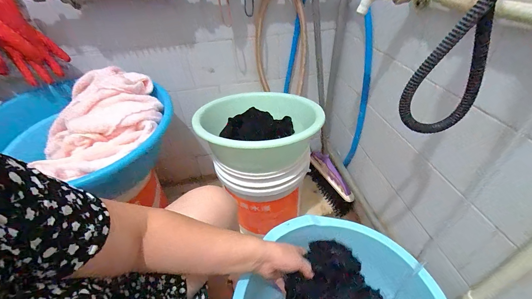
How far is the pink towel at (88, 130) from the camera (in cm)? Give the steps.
Opposite edges: (130, 72), (67, 181)
Real size ≈ 30.0 cm
Size in pixels = √((130 - 67)² + (181 - 72)²) = 126 px
Focal length ≈ 240 px
Depth = focal length · real size / size in pixels = 240 · 30.0 / 126 = 57.1 cm
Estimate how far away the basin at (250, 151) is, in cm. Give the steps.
Opposite edges: (191, 123), (324, 123)
Real size ≈ 38.8 cm
Size in pixels = 324 - 191 = 133 px
Depth = focal length · real size / size in pixels = 240 · 38.8 / 133 = 70.0 cm
